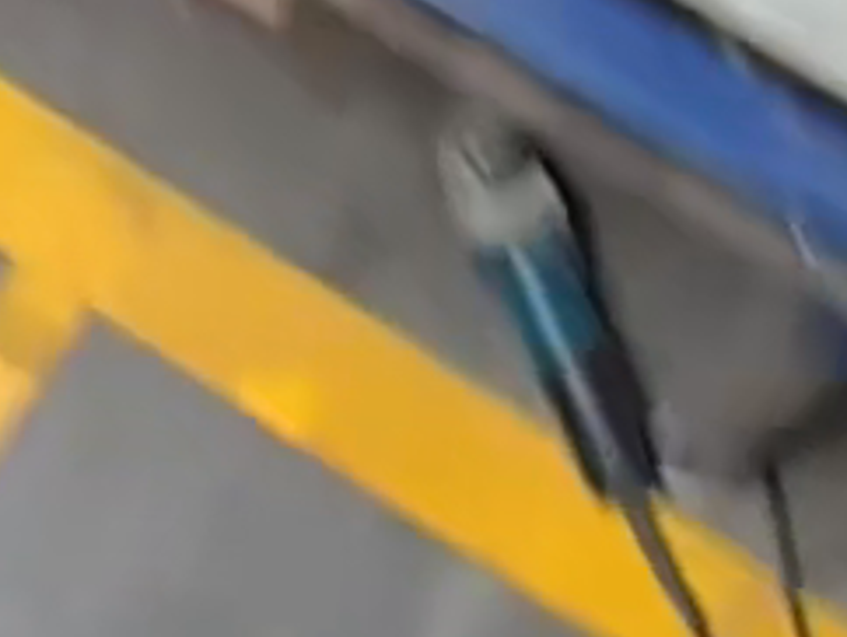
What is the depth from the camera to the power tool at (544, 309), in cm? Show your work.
Edge pixels: (471, 120), (656, 494)
Physical span across the view ~ 28.3 cm
Apparent span = sqrt((656 - 471)**2 + (494 - 120)**2) = 417 px
Focal length ~ 1960 px
Depth = focal length * physical span / apparent span = 1960 * 28.3 / 417 = 133.0 cm
